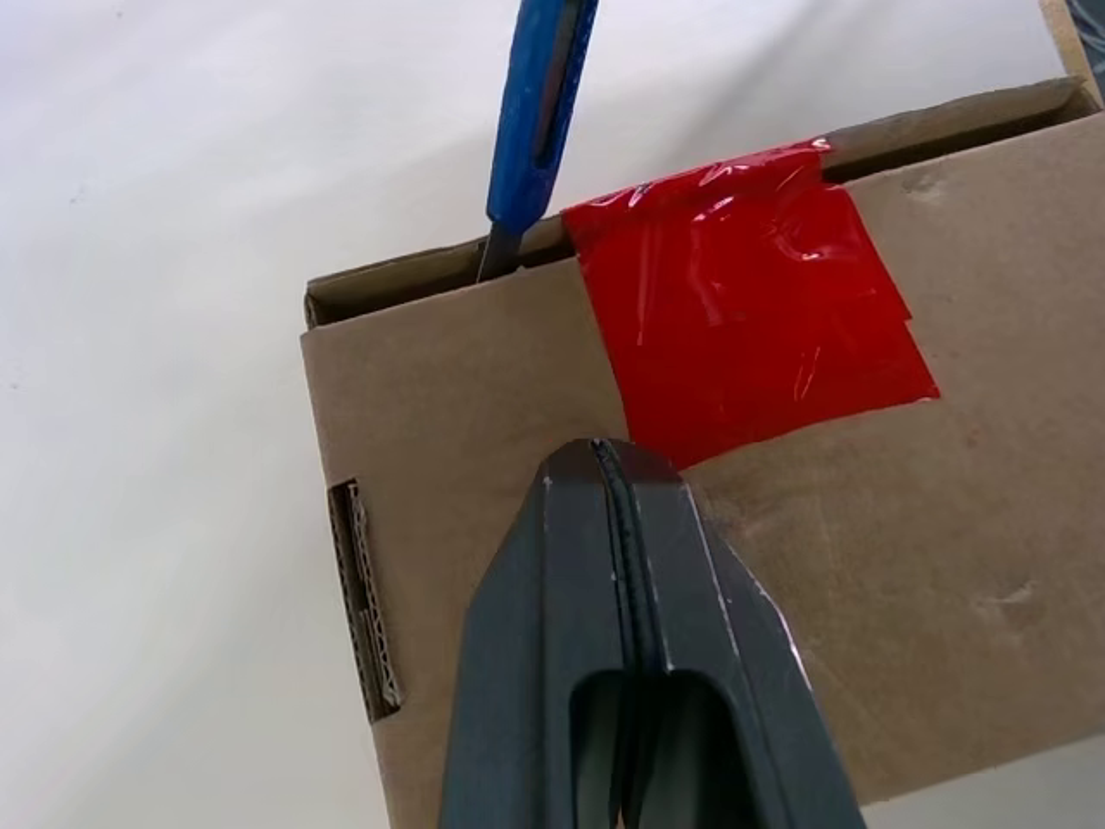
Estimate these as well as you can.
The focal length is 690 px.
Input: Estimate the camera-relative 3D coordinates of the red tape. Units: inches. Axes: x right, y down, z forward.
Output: (1.2, -0.7, 4.1)
